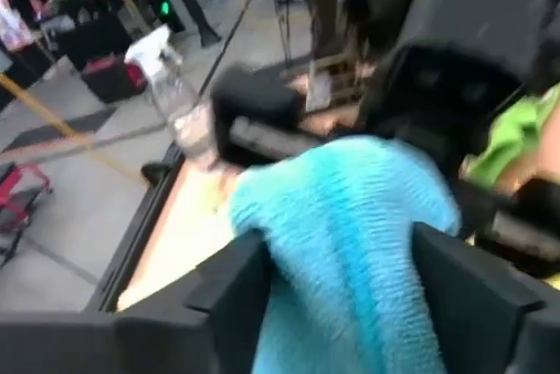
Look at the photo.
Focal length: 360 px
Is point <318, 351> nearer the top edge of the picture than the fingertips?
no

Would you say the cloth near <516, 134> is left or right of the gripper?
right

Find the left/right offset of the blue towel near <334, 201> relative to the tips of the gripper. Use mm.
left: 3 mm

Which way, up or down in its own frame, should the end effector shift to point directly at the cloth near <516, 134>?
down

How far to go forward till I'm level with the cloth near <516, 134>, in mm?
342 mm

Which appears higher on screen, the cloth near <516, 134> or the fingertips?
the cloth near <516, 134>

